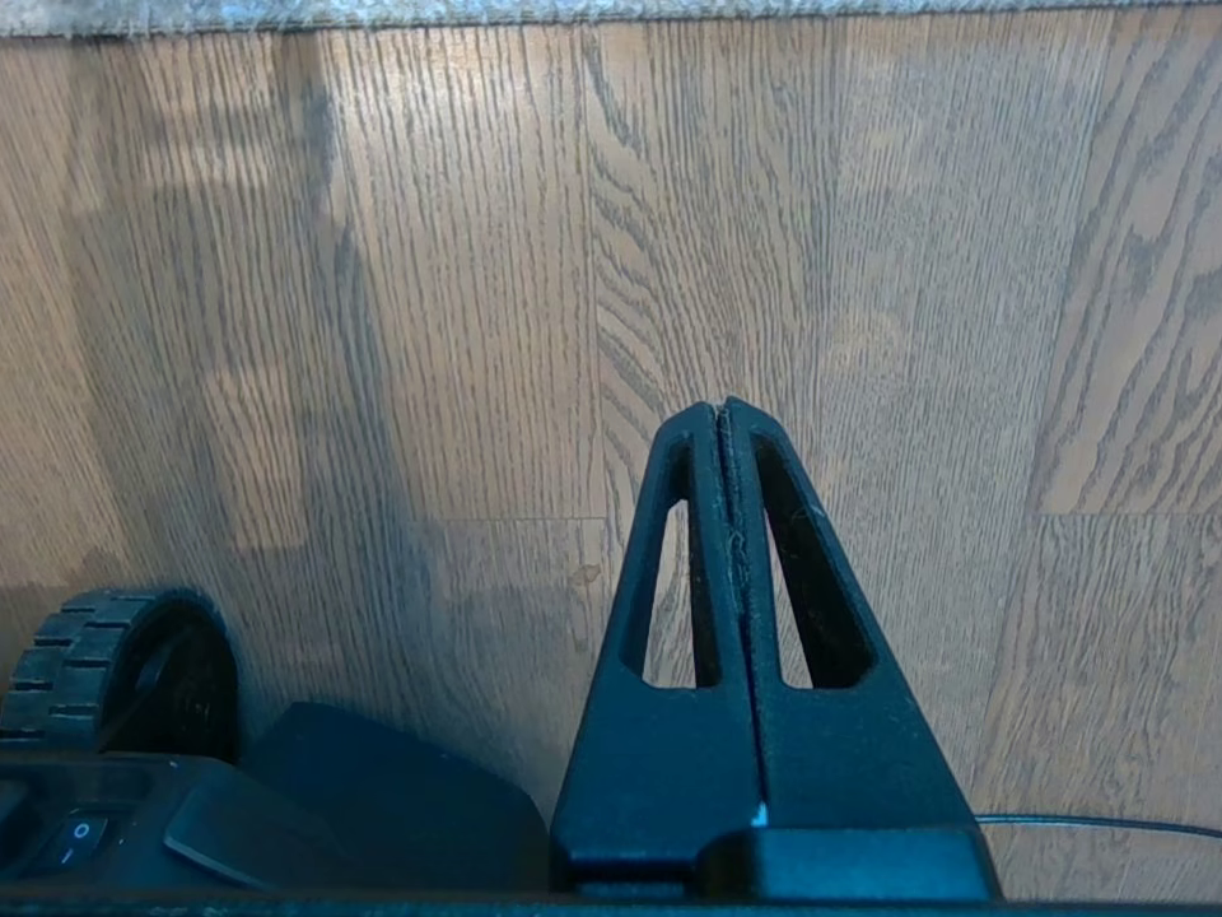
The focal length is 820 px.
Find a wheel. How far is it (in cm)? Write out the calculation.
Position in the image: (125, 670)
Edge pixels: (15, 665), (235, 676)
Size in pixels = √((235 - 15)² + (676 - 665)²) = 220 px
True size ≈ 12.6 cm
Depth = focal length · true size / size in pixels = 820 · 12.6 / 220 = 47.0 cm
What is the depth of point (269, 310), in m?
0.450
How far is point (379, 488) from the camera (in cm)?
49.3
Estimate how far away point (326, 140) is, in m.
0.412
